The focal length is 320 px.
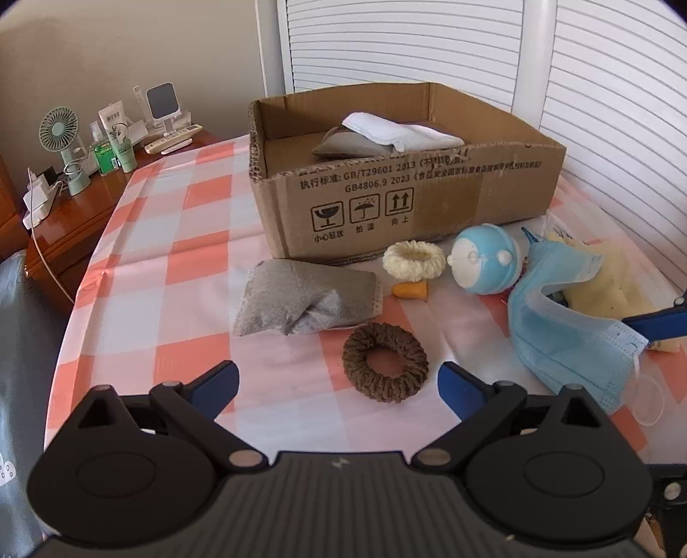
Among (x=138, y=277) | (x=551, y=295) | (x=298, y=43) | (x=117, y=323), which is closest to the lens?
(x=551, y=295)

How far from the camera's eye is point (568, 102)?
29.8 centimetres

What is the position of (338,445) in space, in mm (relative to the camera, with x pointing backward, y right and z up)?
(-142, -1, -76)

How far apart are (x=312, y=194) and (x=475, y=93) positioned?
465 millimetres

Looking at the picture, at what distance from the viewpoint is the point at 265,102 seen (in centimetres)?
33.0

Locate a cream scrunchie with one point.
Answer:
(414, 260)

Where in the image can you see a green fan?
(59, 133)

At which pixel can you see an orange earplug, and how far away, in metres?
(411, 291), 0.196 metres

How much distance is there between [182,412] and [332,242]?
15.3 centimetres

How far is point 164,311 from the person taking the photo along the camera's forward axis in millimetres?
204

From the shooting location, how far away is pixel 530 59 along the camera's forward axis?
11.79 inches

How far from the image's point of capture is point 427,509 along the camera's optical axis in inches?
1.76

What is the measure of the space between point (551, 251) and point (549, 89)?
0.323 m

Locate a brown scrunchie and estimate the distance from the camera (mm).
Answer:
(385, 363), 167 mm

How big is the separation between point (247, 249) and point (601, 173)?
1.522 feet

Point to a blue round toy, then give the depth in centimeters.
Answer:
[485, 260], 17.2 centimeters

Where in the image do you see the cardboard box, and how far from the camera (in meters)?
(408,202), 0.201 meters

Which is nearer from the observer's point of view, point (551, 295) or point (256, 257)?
point (551, 295)

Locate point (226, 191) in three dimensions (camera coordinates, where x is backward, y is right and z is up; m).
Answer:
(-0.310, -0.119, 0.102)

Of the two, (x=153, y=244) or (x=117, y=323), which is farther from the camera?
(x=153, y=244)

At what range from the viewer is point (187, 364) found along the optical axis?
0.582 feet

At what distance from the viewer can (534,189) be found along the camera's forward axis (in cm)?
22.1

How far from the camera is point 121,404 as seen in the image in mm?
72
